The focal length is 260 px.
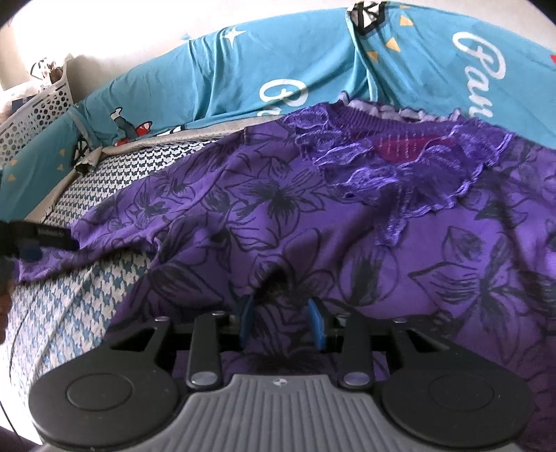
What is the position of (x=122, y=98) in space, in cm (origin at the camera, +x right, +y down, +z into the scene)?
(-34.8, -31.8, 43.4)

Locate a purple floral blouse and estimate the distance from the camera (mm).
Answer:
(313, 226), 208 mm

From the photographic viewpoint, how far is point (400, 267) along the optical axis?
171 mm

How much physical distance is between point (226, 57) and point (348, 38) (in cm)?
19.0

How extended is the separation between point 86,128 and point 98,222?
1.458ft

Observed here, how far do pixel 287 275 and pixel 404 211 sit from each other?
4.28 inches

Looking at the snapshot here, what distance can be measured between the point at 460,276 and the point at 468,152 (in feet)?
0.479

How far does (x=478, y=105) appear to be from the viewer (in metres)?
0.235

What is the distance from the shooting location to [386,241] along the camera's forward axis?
0.611 feet

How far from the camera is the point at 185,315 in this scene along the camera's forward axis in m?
0.156

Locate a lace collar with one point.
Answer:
(400, 163)

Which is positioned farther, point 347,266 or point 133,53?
point 133,53

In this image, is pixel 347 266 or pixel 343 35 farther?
pixel 343 35

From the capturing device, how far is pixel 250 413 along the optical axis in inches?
1.83

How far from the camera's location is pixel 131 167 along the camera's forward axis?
403 mm

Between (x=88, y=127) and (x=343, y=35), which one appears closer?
(x=343, y=35)

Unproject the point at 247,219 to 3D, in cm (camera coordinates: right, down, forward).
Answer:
(-2.8, -2.0, 22.8)

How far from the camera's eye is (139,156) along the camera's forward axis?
0.427 meters

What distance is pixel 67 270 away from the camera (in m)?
0.268
